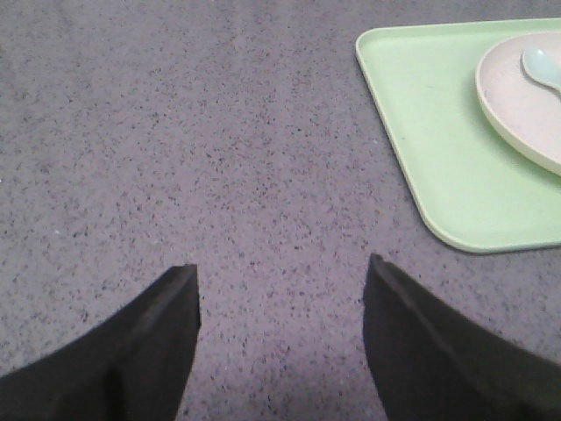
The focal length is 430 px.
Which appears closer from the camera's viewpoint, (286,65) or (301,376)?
(301,376)

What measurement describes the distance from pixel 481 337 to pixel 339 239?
0.702 feet

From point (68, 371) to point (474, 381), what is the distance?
64 millimetres

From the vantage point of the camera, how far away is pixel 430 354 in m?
0.080

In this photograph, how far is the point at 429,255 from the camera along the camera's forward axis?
0.935 ft

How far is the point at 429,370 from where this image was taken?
8.1 cm

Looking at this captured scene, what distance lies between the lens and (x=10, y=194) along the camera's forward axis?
1.029ft

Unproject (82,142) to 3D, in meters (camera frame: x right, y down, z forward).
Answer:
(-0.160, -0.039, 0.348)

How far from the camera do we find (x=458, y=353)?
7.3 cm

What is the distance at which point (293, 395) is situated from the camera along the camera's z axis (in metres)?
0.230

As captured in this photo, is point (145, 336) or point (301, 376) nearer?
point (145, 336)

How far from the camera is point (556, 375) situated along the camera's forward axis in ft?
0.218

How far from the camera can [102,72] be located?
0.408 m

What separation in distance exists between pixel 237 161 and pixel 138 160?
0.253 feet

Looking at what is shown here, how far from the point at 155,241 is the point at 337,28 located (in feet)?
1.001

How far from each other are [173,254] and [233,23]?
28.9 cm

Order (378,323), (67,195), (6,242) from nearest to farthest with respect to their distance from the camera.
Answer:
(378,323) < (6,242) < (67,195)

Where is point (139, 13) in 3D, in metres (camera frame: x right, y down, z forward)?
(-0.155, -0.195, 0.476)

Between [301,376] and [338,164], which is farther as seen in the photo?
[338,164]

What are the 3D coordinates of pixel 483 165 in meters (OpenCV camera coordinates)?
(0.156, -0.020, 0.334)

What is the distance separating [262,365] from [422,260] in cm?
12.2

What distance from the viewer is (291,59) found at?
425 millimetres

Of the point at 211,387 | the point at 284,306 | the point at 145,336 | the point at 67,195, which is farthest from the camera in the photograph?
the point at 67,195
